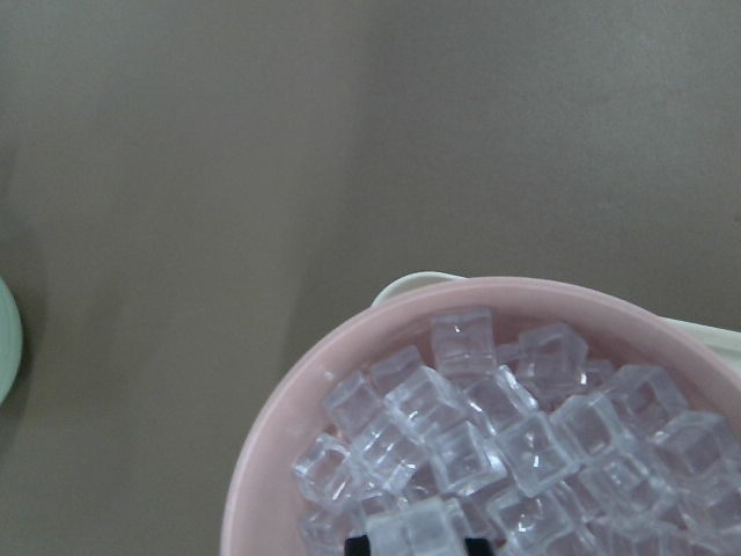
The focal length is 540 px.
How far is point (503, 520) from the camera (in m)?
0.210
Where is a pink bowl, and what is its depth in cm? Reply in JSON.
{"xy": [263, 510], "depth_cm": 21.7}
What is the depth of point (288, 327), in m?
0.307
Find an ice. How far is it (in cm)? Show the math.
Location: (538, 460)
Opposite edges: (516, 424), (553, 483)
Apparent size = √((553 - 516)² + (483 - 424)²) = 70 px
Actual size ≈ 2.7 cm
Depth = focal length × actual size / apparent size = 540 × 2.7 / 70 = 20.8 cm
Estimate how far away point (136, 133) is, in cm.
34.0
